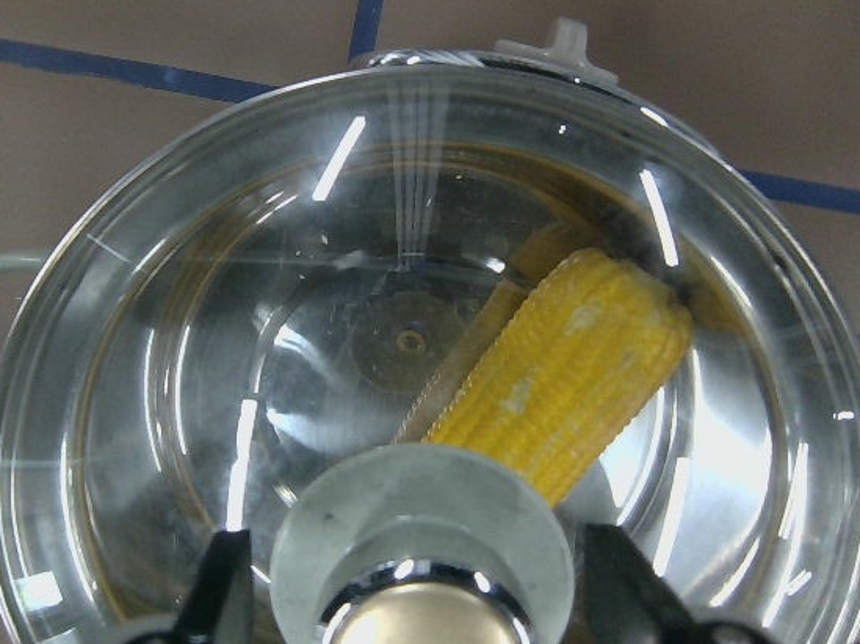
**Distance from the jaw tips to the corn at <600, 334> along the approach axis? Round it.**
3 in along the approach axis.

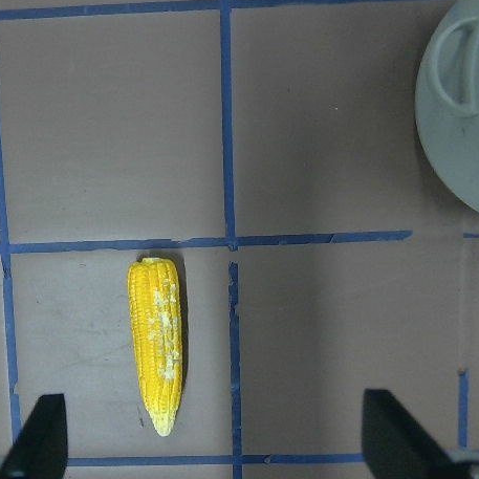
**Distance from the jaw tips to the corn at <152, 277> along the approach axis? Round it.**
12 in along the approach axis.

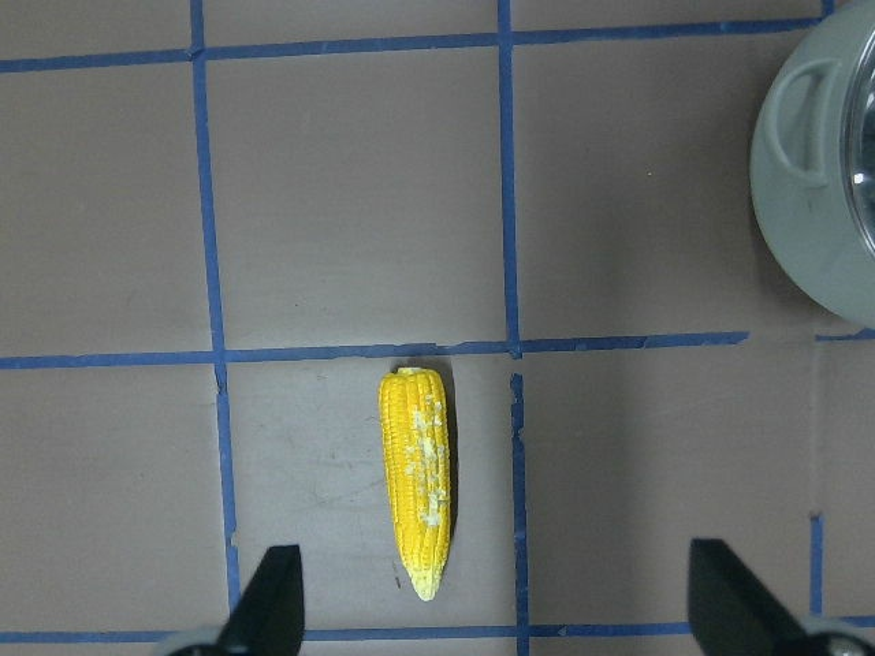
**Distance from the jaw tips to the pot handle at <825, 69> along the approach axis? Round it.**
9 in along the approach axis.

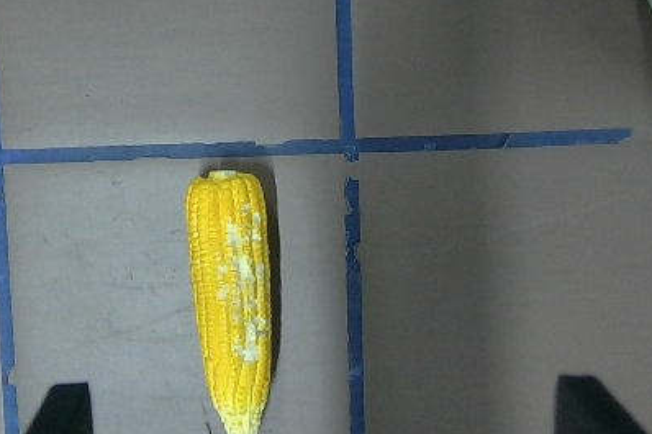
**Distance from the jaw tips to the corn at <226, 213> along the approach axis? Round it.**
12 in along the approach axis.

